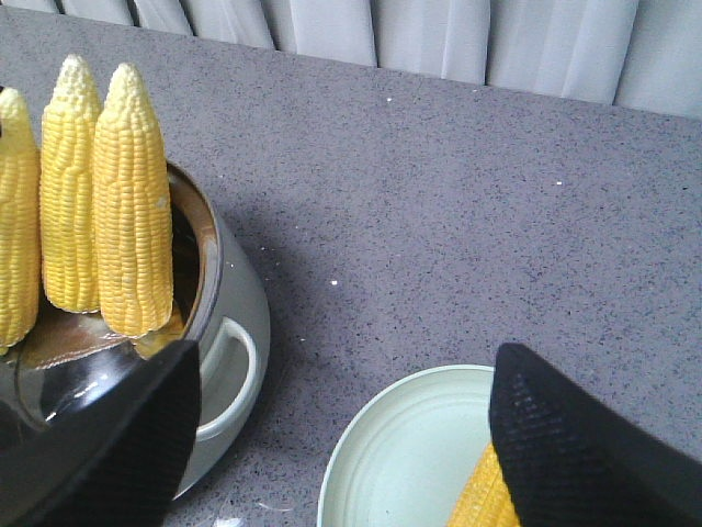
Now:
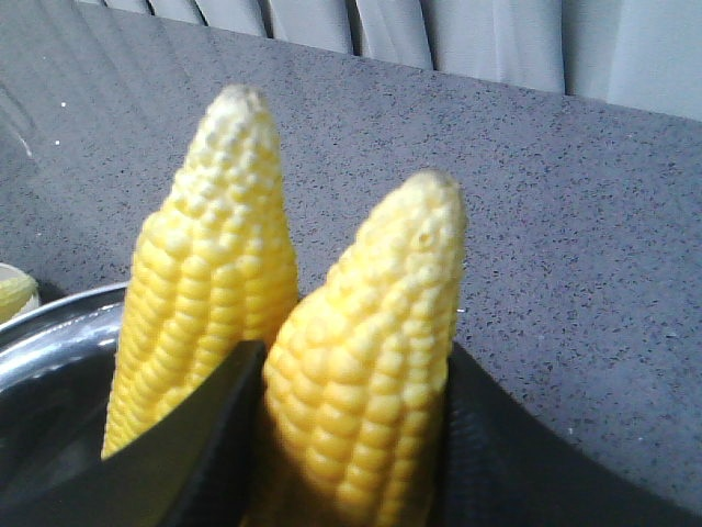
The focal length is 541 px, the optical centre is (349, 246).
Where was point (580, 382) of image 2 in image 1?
[274, 195]
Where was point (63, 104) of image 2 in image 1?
out of view
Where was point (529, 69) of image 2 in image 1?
[244, 31]
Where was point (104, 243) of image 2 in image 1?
out of view
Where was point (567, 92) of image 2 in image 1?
[271, 45]
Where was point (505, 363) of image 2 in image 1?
[238, 195]
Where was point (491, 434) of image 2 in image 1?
on the gripper
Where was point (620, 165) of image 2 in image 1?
[297, 87]
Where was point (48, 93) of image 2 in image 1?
out of view
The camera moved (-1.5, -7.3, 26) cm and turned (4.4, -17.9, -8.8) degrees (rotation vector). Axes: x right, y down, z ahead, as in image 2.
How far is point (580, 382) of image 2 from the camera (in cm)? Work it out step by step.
In image 1: (274, 195)
Lens distortion: small
With the camera's turn undone = (274, 195) rotated by (-4.4, 17.9, 8.8) degrees = (449, 239)
Disparity in y = 239 - 382 = -143 px
Pixels from centre = 239 - 246 = -7 px
Depth = (focal length * move down - pixels from centre * move ahead) / disparity = (541 * (-7.3) - (-7) * 26) / (-143) = (-3949.3 - (-182)) / (-143) = -3767.3 / (-143) = 26.3 cm
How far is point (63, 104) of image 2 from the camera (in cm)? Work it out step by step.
In image 1: out of view, so can't triangulate
Depth: about 62.9 cm
